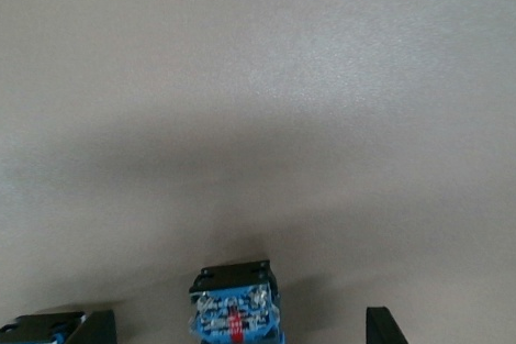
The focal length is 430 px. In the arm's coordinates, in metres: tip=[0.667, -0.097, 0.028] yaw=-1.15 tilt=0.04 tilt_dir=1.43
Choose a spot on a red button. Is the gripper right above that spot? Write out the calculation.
Red button: at (236, 336)
Going straight down, the gripper lands at: (243, 304)
Error right in the image ≈ -0.003 m
Error up in the image ≈ -0.014 m
Image right, in the arm's axes = (cos(yaw), sin(yaw)) = (cos(-1.15), sin(-1.15)) = (0.408, -0.913)
Image up, in the arm's axes = (-sin(yaw), cos(yaw)) = (0.913, 0.408)
Move = error right × image right + error up × image up = -0.003 × (0.408, -0.913) + (-0.014) × (0.913, 0.408) = (-0.014, -0.003) m
New position = tip + move = (0.667, -0.097) + (-0.014, -0.003) = (0.653, -0.100) m
Length of the move = √((-0.014)² + (-0.003)²) = 0.014 m
Lined up (within 0.02 m)? 0.014 < 0.02, so yes
